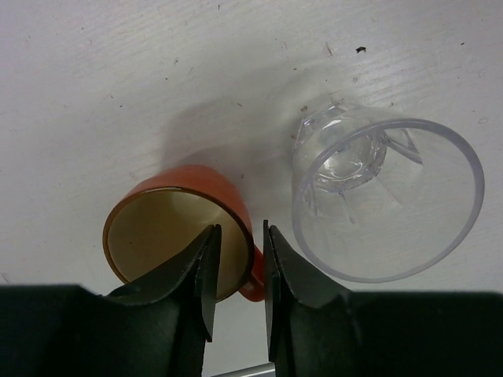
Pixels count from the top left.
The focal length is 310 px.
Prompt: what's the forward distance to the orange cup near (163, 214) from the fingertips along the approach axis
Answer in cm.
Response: 1.9 cm

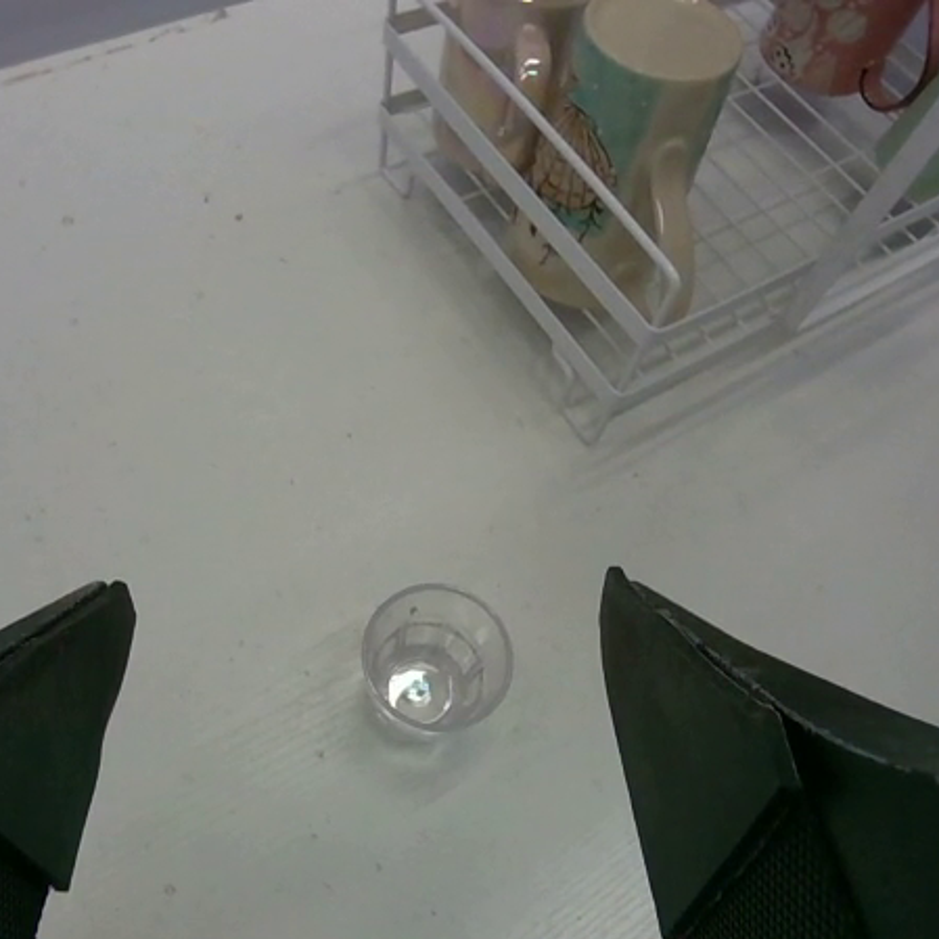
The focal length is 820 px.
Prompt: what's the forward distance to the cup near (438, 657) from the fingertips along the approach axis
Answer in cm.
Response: 13.5 cm

